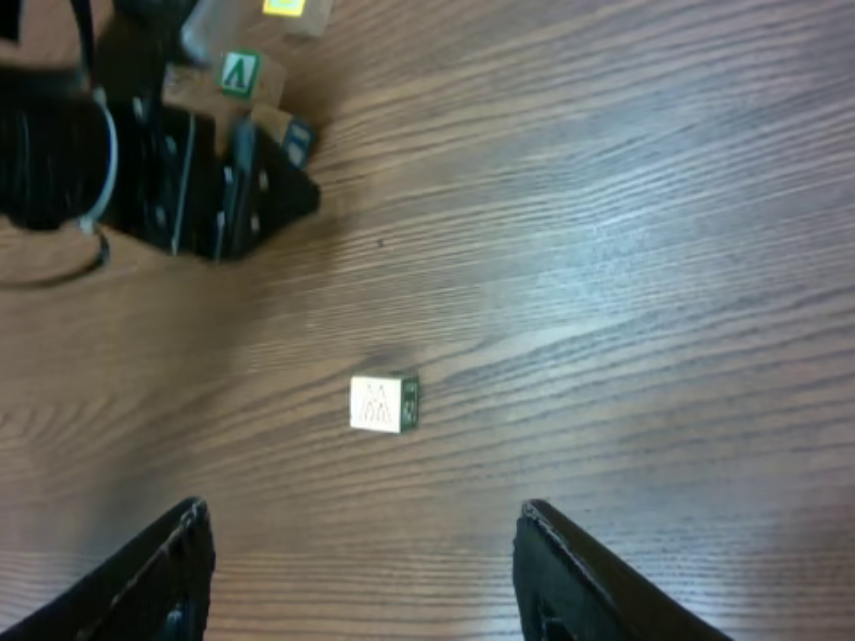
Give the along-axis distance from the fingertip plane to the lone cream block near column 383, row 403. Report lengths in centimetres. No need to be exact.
About 20 centimetres.
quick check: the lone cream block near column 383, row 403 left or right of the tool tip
Right.
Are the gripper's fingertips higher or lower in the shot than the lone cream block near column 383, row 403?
The gripper's fingertips are lower in the shot.
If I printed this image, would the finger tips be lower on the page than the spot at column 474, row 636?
No.
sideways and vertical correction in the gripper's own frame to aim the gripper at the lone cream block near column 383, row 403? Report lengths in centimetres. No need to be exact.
Right: 1 centimetre, then down: 11 centimetres.
